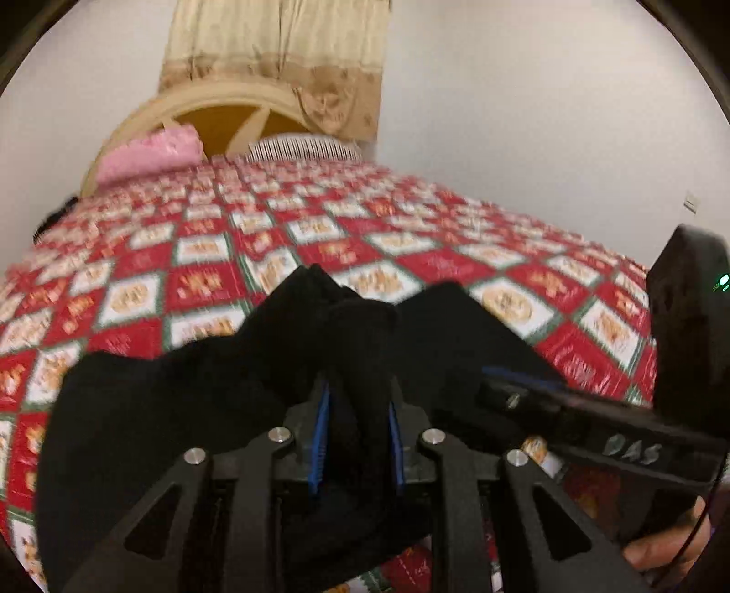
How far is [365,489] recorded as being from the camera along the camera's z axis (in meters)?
0.104

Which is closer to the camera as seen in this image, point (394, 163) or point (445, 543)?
point (445, 543)

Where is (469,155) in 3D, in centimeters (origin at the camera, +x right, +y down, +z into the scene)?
(70.8, -98.3, 146.0)

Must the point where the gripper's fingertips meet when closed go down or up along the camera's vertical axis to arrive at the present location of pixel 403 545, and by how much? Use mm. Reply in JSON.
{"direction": "down", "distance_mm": 74}

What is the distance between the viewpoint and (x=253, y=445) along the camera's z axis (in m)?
0.070

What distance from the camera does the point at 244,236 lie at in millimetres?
389

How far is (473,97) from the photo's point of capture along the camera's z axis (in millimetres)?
1265

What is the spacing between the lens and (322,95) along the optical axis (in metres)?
1.398

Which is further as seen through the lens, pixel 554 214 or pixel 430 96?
pixel 430 96

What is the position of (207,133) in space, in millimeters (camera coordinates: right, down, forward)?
(-870, -1037, 1219)

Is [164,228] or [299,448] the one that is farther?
[164,228]

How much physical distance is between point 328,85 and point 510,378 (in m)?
1.977

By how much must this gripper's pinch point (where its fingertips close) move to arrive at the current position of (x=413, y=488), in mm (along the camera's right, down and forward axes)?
(15, 12, -69)

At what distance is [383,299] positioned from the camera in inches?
10.11

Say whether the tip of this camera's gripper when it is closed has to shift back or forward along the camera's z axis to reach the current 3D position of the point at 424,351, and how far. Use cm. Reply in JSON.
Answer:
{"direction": "forward", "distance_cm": 4.3}

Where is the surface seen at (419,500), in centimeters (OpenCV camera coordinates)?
(1.7, 5.2, 6.3)

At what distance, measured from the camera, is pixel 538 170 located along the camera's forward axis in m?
1.079

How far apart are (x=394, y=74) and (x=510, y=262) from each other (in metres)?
2.002

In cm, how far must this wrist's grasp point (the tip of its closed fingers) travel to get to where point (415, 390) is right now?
4.0

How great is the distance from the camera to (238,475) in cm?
6.0

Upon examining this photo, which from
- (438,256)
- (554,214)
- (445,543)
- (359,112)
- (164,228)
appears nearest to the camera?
(445,543)

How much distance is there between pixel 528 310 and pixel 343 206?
0.416 meters

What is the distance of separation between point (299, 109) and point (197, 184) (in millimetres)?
1080

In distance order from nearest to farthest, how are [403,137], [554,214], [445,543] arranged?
[445,543]
[554,214]
[403,137]

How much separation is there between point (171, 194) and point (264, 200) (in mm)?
355

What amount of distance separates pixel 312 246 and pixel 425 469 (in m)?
0.340

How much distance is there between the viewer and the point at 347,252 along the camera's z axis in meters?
0.354
